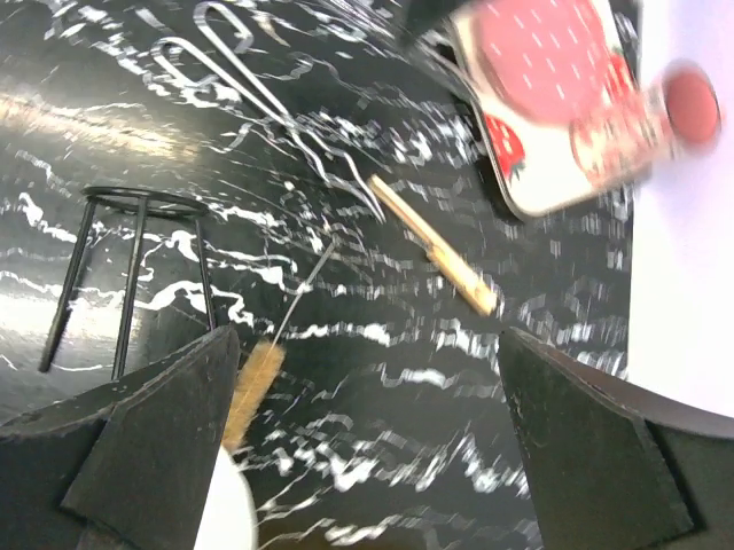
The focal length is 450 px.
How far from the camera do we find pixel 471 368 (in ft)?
1.50

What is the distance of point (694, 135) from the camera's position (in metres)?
0.44

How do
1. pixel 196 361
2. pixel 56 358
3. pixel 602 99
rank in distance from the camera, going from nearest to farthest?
pixel 196 361 → pixel 56 358 → pixel 602 99

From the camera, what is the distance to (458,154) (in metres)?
0.47

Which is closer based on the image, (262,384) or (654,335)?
(262,384)

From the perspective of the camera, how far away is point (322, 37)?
1.374 ft

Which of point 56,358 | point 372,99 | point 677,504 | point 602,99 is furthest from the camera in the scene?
point 602,99

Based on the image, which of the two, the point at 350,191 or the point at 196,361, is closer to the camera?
the point at 196,361

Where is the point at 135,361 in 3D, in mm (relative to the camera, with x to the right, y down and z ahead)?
(-177, 62, 336)

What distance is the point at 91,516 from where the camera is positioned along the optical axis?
72mm

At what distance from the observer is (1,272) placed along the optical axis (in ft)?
1.01

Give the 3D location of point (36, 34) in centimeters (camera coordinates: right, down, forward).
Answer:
(-24.6, -18.0, 32.6)

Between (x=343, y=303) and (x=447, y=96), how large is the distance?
0.25 m

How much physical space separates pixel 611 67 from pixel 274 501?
629 millimetres

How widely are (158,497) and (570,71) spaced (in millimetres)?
593

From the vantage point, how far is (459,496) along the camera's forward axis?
439 mm

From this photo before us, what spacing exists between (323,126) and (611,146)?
1.032 ft

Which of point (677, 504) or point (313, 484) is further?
point (313, 484)

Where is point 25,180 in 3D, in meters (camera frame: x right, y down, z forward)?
(-0.247, -0.071, 0.317)

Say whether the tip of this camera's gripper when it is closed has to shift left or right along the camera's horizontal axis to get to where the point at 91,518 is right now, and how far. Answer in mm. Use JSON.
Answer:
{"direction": "left", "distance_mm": 44}

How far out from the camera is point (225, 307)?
365mm

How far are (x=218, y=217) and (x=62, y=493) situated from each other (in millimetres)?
324

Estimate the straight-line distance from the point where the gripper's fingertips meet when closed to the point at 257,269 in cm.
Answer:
24.9

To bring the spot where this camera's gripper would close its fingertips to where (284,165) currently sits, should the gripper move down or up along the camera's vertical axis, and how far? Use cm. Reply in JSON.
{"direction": "up", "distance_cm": 12.0}

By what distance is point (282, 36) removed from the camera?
1.322 ft

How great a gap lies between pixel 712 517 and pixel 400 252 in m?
0.38

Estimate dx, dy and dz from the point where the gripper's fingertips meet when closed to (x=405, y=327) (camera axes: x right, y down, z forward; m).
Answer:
(0.034, 0.026, 0.281)
